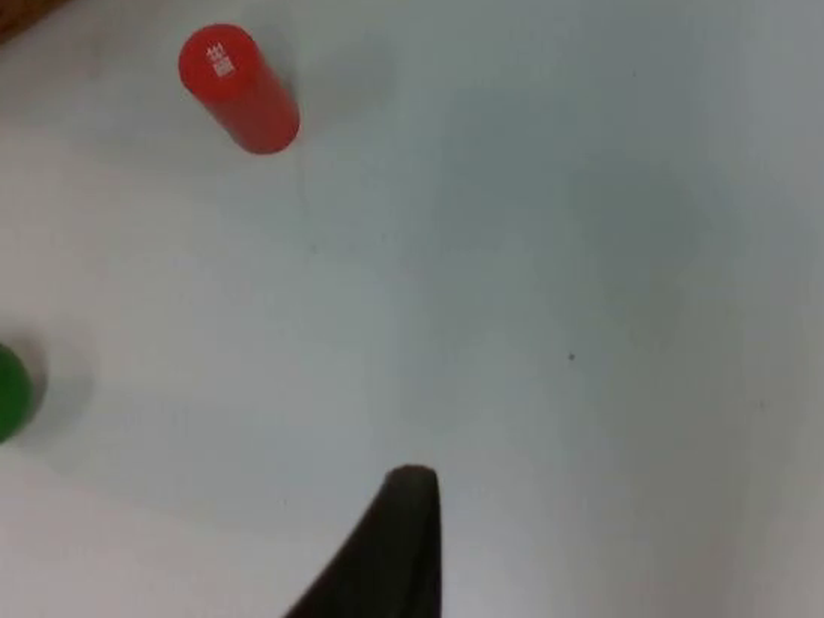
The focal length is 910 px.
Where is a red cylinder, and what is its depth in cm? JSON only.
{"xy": [226, 72], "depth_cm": 32.6}
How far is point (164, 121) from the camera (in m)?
0.39
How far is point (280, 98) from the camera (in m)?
0.36
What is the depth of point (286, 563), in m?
0.34
